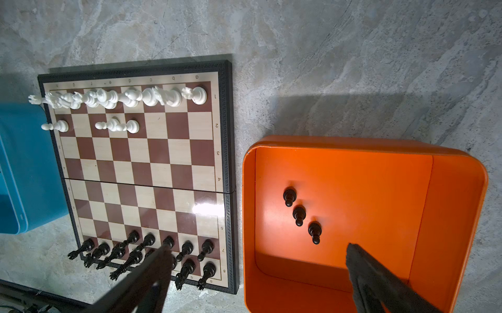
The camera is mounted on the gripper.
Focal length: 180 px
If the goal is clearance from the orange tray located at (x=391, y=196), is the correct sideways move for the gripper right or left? left
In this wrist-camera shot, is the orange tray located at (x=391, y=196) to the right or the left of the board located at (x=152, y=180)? right
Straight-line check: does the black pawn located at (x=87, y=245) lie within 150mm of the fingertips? nope
